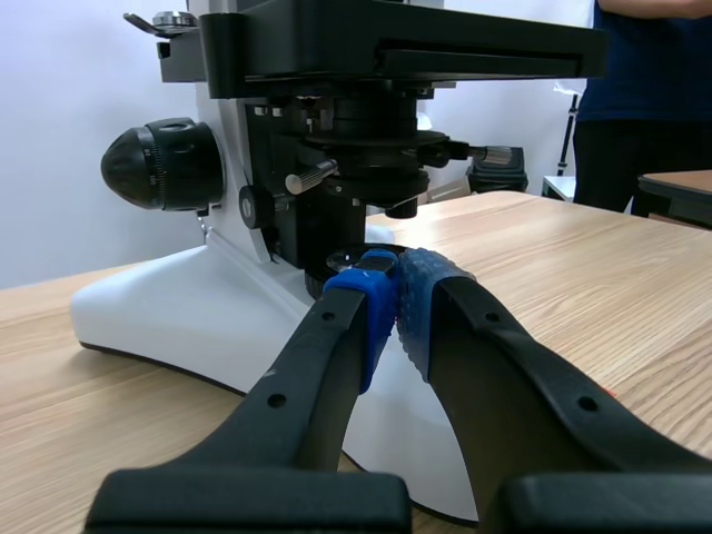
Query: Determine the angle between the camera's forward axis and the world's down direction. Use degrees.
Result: 68°
